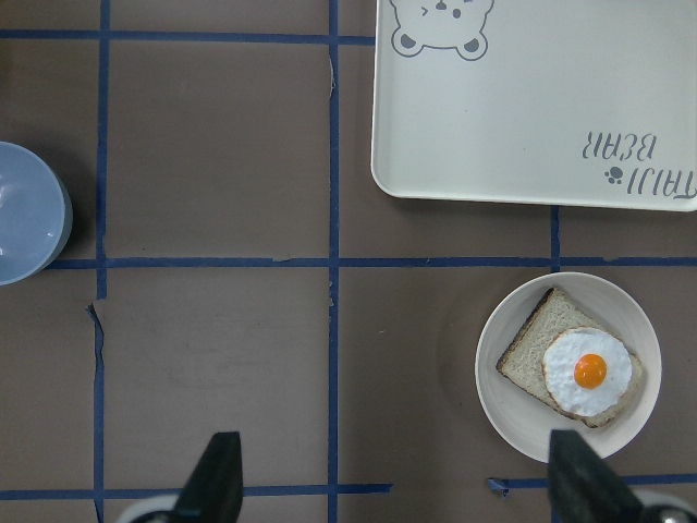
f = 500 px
- lateral correction for the plate seen at <521, 418>: right
- the bread seen at <555, 315> L/R: right
- gripper advance to level with the bread seen at <555, 315>: 364 mm
